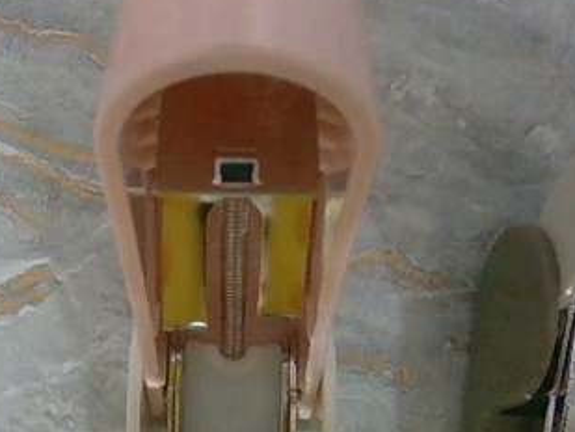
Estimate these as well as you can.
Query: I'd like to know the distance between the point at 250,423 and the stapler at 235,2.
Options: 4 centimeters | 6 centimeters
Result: 6 centimeters
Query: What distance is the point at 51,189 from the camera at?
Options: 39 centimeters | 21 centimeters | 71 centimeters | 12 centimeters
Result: 12 centimeters
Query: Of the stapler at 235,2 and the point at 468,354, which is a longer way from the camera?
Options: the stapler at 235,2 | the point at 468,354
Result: the point at 468,354
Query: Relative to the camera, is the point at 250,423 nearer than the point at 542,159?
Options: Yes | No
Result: Yes
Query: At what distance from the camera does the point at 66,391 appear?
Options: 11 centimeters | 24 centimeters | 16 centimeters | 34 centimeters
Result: 11 centimeters
